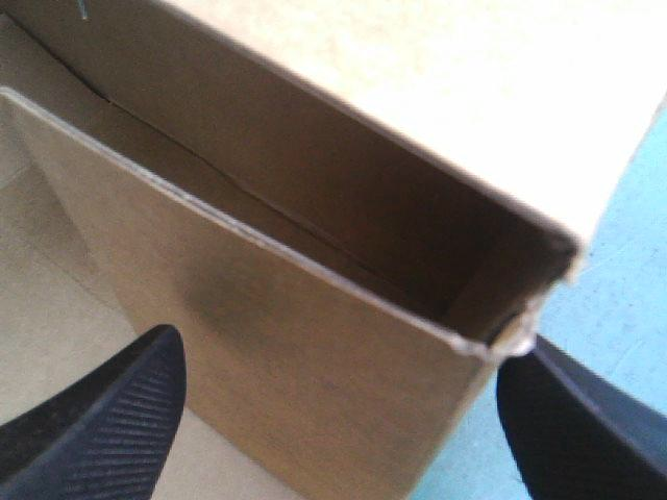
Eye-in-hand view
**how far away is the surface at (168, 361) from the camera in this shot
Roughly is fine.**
~110 mm.

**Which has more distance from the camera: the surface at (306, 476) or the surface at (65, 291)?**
The surface at (65, 291).

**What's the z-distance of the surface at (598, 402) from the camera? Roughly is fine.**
~85 mm.

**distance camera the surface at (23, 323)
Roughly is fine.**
~269 mm.

